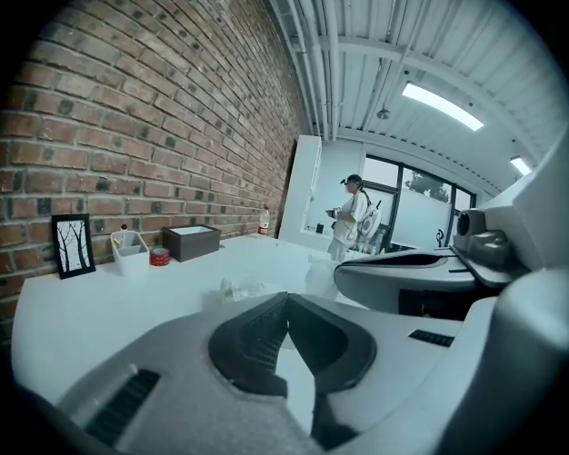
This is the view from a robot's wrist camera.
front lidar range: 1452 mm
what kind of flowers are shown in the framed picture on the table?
it shows bare trees, not flowers
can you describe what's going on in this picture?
a robot gripper is reaching over a white table next to a brick wall, with a framed picture, a white holder, a dark box and a bottle along the back. a person in a cap is standing further back near some windows. the ceiling is ribbed, with bright lights and pipes on it.
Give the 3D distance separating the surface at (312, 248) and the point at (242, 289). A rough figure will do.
Around 1.4 metres.
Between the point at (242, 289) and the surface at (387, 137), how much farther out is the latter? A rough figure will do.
Around 1.8 metres.
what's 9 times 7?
it's 63
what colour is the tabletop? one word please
white
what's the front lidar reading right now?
the front lidar reads 1452 mm.
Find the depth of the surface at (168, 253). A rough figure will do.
Around 0.4 metres.
